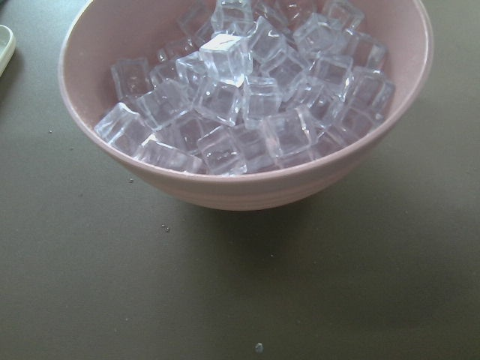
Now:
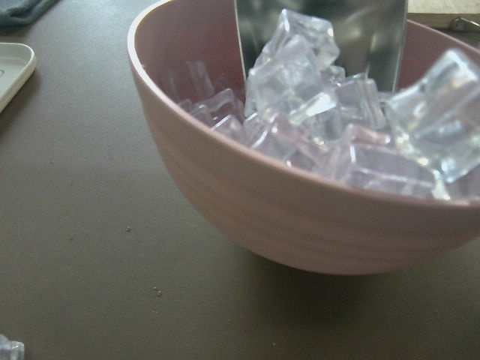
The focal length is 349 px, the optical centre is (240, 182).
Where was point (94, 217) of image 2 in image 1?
[98, 174]
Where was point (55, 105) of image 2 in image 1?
[42, 79]
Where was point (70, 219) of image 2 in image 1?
[76, 179]
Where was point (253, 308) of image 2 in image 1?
[250, 230]
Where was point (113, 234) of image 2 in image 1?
[118, 186]
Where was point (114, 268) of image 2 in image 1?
[124, 214]
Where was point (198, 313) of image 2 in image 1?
[203, 240]
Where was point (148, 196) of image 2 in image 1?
hidden
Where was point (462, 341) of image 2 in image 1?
[428, 232]
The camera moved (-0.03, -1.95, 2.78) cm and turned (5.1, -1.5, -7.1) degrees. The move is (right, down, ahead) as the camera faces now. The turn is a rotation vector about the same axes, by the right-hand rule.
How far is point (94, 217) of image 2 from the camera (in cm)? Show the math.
Same point in image 1: (98, 174)
Lens distortion: small
Corrected for the turn = (98, 174) rotated by (-5.1, 1.5, 7.1) degrees = (109, 188)
Parallax in y = 188 - 217 = -29 px
Pixels from centre = 188 - 182 = 6 px
Depth = (focal length * move down - pixels from centre * move ahead) / parallax = (349 * (-1.95) - 6 * 2.78) / (-29) = (-680.55 - 16.68) / (-29) = -697.23 / (-29) = 24.0 cm
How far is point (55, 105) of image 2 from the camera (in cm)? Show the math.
Same point in image 1: (42, 79)
Lens distortion: small
Corrected for the turn = (42, 79) rotated by (-5.1, 1.5, 7.1) degrees = (70, 91)
Parallax in x = 70 - 55 = 15 px
Pixels from centre = 70 - 240 = -170 px
Depth = (focal length * move right - pixels from centre * move ahead) / parallax = (349 * (-0.03) - (-170) * 2.78) / 15 = (-10.47 - (-472.6)) / 15 = 462.13 / 15 = 30.8 cm
